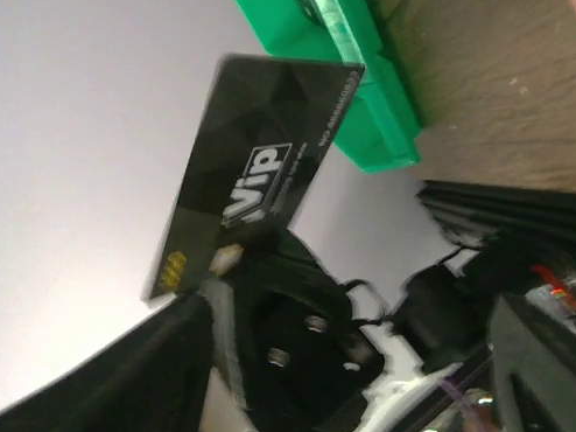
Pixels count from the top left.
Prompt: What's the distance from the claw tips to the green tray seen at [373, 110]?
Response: Something like 14.2 in.

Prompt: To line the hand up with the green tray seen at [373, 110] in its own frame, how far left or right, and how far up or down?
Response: It's 0.8 in right and 3.0 in down.

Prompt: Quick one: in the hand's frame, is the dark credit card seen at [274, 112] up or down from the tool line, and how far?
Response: It's 1.2 in up.

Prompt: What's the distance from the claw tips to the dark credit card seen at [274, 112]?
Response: Something like 2.2 in.

